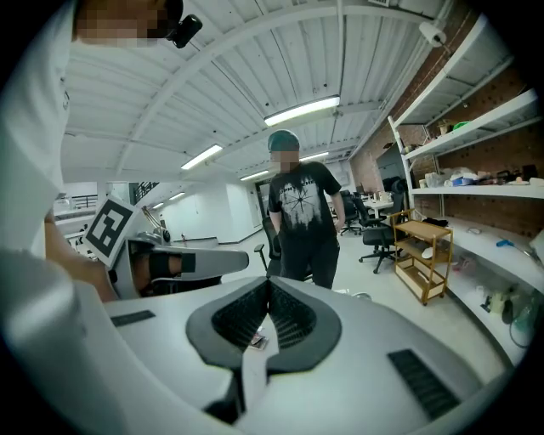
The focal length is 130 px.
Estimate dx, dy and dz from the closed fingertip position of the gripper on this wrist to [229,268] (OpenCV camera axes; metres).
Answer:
(-0.038, 0.007, 0.027)

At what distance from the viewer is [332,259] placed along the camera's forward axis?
0.805 m

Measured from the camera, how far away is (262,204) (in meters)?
5.565

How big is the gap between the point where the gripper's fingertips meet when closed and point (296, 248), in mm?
780

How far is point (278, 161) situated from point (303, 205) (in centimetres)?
32.6

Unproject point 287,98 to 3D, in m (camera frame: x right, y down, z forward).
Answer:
(0.307, -1.974, 1.715)

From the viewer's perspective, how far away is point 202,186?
4.859 m

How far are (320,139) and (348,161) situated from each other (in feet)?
6.850

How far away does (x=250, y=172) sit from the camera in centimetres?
485.8

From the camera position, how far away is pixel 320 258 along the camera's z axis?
32.38 inches

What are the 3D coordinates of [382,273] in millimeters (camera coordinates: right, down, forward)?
(1498, 781, 1293)

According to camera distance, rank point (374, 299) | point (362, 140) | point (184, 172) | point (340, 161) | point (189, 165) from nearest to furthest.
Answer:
point (374, 299) < point (189, 165) < point (362, 140) < point (184, 172) < point (340, 161)

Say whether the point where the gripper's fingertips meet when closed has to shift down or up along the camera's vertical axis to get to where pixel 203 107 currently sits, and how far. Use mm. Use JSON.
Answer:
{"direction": "up", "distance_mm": 1744}

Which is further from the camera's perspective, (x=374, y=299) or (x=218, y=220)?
(x=218, y=220)

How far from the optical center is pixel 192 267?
0.115 m

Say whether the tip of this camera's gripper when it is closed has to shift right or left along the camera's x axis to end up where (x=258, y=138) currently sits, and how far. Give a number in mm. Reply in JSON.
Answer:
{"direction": "left", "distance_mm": 235}

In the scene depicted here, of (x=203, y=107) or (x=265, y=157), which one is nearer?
(x=203, y=107)

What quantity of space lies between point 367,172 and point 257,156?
3.627 m

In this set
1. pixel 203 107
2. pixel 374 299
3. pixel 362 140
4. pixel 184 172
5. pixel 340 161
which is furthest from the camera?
pixel 340 161

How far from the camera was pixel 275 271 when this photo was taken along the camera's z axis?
141.3 cm

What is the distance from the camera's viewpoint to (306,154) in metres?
4.149

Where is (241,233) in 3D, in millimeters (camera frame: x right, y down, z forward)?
(-1111, 745, 5022)

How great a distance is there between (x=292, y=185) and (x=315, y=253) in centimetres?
48.6

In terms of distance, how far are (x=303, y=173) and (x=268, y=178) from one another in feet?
15.496

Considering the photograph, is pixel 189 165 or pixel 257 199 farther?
pixel 257 199

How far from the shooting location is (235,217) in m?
4.802

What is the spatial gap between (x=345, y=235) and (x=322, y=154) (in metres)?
2.675
